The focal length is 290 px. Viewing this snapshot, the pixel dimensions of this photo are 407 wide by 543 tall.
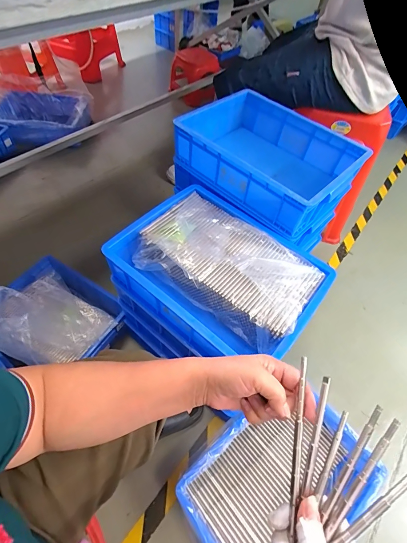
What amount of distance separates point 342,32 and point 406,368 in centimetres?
101.1

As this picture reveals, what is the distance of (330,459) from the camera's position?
316mm

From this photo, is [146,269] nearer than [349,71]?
Yes

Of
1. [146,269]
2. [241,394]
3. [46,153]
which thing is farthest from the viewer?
[46,153]

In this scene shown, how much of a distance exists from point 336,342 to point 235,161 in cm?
69.7

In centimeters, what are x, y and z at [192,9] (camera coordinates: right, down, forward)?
(-7.6, -177.1, 196.4)

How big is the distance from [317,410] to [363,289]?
905 mm

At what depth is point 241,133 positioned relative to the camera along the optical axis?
899 mm

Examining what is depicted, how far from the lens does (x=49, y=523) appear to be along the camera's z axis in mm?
360

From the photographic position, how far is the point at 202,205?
0.715 m

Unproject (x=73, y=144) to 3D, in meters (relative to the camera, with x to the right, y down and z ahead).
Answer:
(-0.589, -0.575, 1.314)

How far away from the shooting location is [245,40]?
7.337ft

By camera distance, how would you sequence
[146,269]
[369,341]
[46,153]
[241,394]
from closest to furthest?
[241,394]
[146,269]
[369,341]
[46,153]

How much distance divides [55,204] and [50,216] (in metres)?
0.059

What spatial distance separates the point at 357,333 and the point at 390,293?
232mm

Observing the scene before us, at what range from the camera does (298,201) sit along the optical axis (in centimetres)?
59.0

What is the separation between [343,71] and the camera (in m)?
0.805

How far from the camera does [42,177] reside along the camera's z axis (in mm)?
1342

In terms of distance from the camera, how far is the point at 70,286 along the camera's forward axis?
0.920 m

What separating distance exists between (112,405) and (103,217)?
1.068 metres

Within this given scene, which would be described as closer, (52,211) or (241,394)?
(241,394)

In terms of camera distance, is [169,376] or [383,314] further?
[383,314]

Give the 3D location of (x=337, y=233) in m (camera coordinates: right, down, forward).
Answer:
(0.555, -0.157, 1.206)
